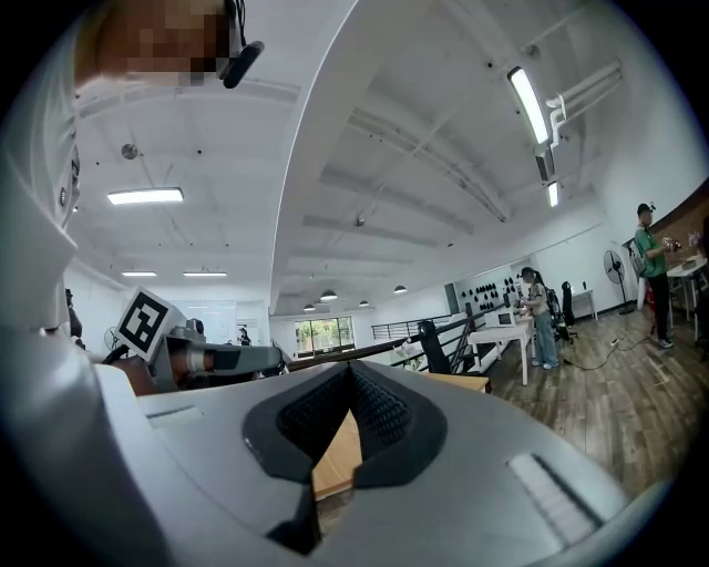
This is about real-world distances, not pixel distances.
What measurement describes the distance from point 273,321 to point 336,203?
663.3 centimetres

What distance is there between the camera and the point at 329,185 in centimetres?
272.1

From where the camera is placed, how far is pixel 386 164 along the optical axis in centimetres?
252.3

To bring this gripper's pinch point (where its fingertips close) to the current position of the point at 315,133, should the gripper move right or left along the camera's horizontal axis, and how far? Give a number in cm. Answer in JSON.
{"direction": "left", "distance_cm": 18.5}

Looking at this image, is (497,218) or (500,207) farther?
(497,218)

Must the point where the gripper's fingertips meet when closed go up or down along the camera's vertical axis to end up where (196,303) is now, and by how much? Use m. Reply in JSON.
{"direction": "down", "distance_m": 0.691}

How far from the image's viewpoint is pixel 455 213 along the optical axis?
4204 millimetres

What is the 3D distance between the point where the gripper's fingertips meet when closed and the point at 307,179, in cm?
121.2

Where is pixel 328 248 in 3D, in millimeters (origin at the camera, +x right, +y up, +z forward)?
(-765, 1135, 5506)

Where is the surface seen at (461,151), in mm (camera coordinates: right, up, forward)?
(1819, 2171, 2038)

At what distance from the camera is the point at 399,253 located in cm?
668.2

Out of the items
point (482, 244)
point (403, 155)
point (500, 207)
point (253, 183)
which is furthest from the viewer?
point (482, 244)

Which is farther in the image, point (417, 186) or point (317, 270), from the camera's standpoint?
point (317, 270)

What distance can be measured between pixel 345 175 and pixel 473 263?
5543 mm

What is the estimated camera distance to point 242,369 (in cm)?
14.1

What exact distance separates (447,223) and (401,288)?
3390 millimetres

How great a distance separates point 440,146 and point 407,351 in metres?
2.916

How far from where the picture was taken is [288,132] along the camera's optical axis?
1829 mm

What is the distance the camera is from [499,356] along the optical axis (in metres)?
2.611

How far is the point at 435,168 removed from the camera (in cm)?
236.3

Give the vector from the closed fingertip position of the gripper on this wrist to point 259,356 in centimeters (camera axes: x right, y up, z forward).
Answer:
(-9.1, -2.6, 5.1)

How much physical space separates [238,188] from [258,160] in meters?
0.821

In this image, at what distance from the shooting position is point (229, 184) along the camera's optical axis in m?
2.460

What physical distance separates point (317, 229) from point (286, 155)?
226.0 centimetres

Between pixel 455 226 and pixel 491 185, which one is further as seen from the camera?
pixel 455 226

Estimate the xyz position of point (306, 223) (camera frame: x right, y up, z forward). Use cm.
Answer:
(-113.2, 149.5, 400.4)

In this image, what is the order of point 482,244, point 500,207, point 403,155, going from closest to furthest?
point 403,155
point 500,207
point 482,244
